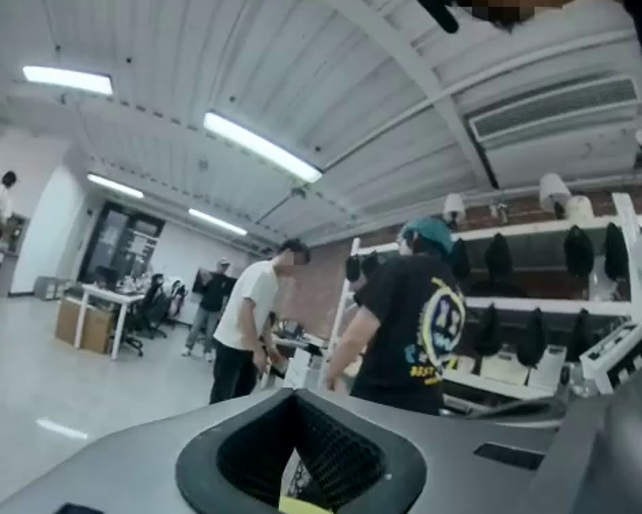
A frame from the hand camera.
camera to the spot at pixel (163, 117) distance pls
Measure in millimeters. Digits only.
1780
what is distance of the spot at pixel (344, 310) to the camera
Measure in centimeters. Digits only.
181.9
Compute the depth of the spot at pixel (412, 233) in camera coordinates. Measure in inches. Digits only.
34.2
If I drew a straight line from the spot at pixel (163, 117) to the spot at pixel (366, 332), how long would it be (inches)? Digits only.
115.8
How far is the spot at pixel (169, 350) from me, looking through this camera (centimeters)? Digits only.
239.4
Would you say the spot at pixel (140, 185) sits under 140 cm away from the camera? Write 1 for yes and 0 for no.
0
